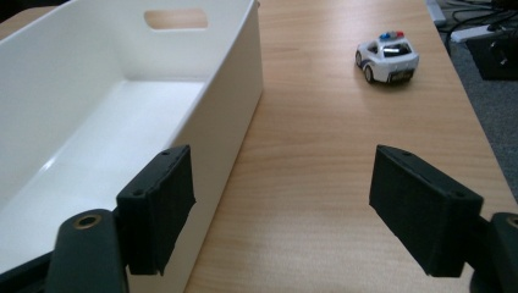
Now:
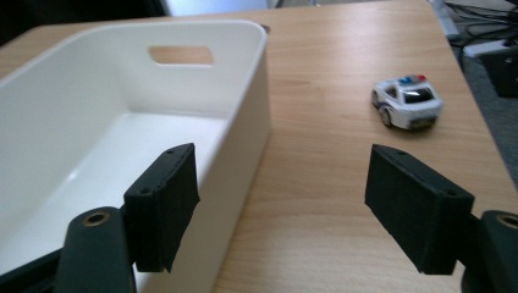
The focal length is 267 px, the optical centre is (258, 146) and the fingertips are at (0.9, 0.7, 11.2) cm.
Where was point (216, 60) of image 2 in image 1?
[210, 23]
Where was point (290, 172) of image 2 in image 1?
[280, 123]
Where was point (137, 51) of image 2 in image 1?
[134, 17]
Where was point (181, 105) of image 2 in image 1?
[176, 72]
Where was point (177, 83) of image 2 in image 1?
[172, 49]
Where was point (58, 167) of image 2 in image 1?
[47, 143]
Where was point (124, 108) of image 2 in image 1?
[119, 76]
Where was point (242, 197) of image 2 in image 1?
[236, 147]
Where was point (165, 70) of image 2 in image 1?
[160, 36]
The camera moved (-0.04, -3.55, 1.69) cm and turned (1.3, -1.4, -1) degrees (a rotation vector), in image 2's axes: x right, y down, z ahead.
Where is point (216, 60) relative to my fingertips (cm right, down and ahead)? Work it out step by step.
In image 1: (210, 23)
Lens distortion: small
With the camera's turn undone = (210, 23) rotated by (-1.3, 1.4, 1) degrees = (219, 30)
Disparity in y = 30 − 60 = -30 px
Pixels from centre = 30 − 146 = -116 px
Depth = (focal length × move down − pixels from centre × move ahead) ÷ disparity = (267 × (-3.55) − (-116) × 1.69) ÷ (-30) = (-947.85 − (-196.04)) ÷ (-30) = -751.81 ÷ (-30) = 25.1 cm
Right of the camera = (x − centre x) × depth ÷ focal length = (216 − 258) × 25.1 ÷ 267 = -3.9 cm
Down from the camera = (y − centre y) × depth ÷ focal length = (60 − 146) × 25.1 ÷ 267 = -8.1 cm
From the fingertips = (right, down, depth) − fingertips = (-3.9, -8.1, 25.1) − (0.9, 0.7, 11.2) = (-4.8, -8.8, 13.9) cm
Between the fingers? no
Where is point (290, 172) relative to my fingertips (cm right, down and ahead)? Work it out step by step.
In image 1: (280, 123)
Lens distortion: small
With the camera's turn undone = (280, 123) rotated by (-1.3, 1.4, 1) degrees = (287, 129)
Disparity in y = 129 − 172 = -43 px
Pixels from centre = 129 − 146 = -17 px
Depth = (focal length × move down − pixels from centre × move ahead) ÷ disparity = (267 × (-3.55) − (-17) × 1.69) ÷ (-43) = (-947.85 − (-28.73)) ÷ (-43) = -919.12 ÷ (-43) = 21.4 cm
Right of the camera = (x − centre x) × depth ÷ focal length = (290 − 258) × 21.4 ÷ 267 = 2.6 cm
Down from the camera = (y − centre y) × depth ÷ focal length = (172 − 146) × 21.4 ÷ 267 = 2.1 cm
From the fingertips = (right, down, depth) − fingertips = (2.6, 2.1, 21.4) − (0.9, 0.7, 11.2) = (1.7, 1.4, 10.2) cm
Between the fingers? no
